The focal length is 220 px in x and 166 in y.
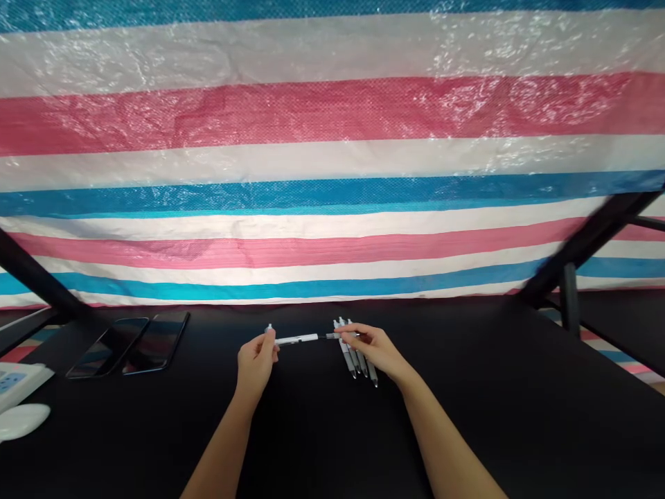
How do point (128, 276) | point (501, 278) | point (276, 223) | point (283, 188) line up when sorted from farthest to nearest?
point (501, 278) > point (128, 276) > point (276, 223) > point (283, 188)

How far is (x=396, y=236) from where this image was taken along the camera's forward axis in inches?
15.54

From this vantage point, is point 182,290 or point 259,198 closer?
point 259,198

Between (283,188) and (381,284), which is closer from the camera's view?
(283,188)

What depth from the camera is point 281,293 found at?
0.46m

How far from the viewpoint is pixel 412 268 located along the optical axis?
1.504 ft

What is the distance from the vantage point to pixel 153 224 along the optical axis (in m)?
0.34

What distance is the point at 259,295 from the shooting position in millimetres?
457

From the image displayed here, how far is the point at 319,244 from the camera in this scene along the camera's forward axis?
37.9 cm

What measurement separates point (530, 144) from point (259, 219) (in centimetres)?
38.9

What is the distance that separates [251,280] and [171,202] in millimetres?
224

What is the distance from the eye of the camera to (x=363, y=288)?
1.586 feet

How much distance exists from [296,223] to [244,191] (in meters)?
0.10

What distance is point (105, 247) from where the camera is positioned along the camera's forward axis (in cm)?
33.5

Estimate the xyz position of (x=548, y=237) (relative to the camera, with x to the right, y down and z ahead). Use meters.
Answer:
(0.443, -0.033, 0.514)

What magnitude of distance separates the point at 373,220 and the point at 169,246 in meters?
0.36

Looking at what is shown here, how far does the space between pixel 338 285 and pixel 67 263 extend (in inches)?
21.96

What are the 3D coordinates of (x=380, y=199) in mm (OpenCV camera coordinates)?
(69, -97, 332)

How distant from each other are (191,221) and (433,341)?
0.78m

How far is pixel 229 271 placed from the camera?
39.1 cm

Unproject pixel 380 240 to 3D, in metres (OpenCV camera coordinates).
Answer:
(0.081, -0.021, 0.394)

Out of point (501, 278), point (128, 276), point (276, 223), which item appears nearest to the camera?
point (276, 223)

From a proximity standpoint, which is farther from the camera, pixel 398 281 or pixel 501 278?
pixel 501 278
